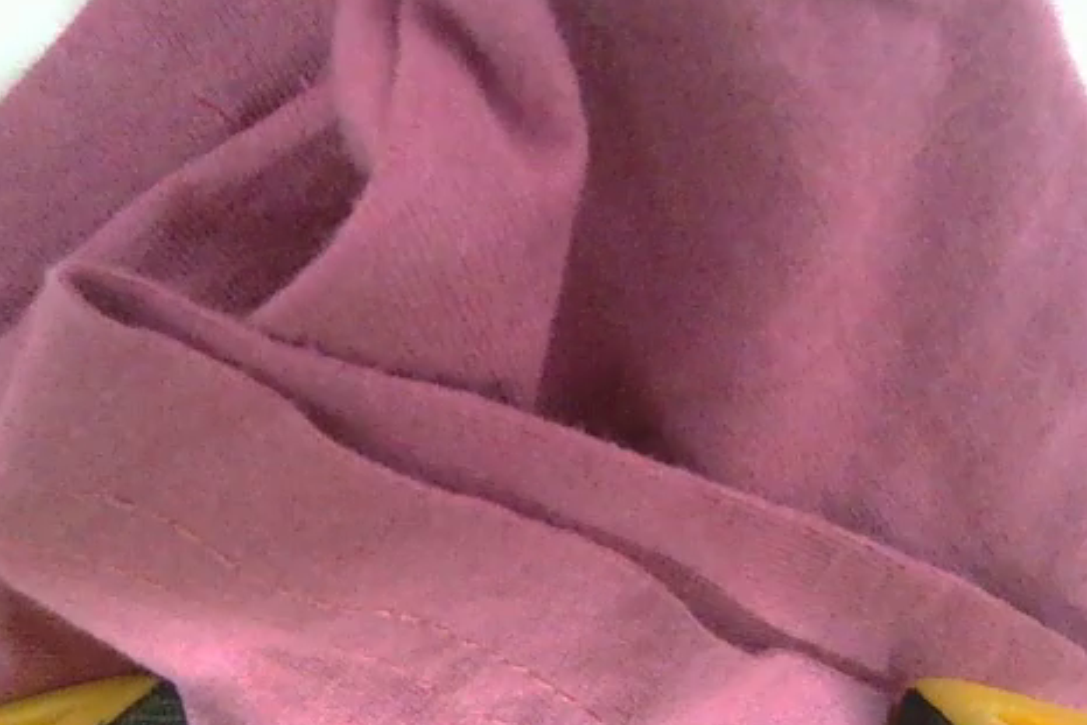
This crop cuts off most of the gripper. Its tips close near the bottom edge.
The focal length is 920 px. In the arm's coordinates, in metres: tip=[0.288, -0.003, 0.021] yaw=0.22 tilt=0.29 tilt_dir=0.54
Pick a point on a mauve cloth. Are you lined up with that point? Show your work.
Mauve cloth: pixel (565, 402)
Spot straight below the gripper: (533, 720)
Offset right in the picture ~ 0.005 m
Offset up in the picture ~ 0.031 m
Picture right, in the arm's axes = (cos(yaw), sin(yaw)) = (cos(0.22), sin(0.22)) = (0.976, 0.218)
Picture up, in the arm's axes = (-sin(yaw), cos(yaw)) = (-0.218, 0.976)
Move = offset right * picture right + offset up * picture up = 0.005 * (0.976, 0.218) + 0.031 * (-0.218, 0.976) = (-0.002, 0.031) m
Target = tip + move = (0.288, -0.003) + (-0.002, 0.031) = (0.286, 0.028) m
Distance to move = sqrt((-0.002)**2 + 0.031**2) = 0.031 m
Lined up (within 0.02 m)? 0.031 >= 0.02, so no
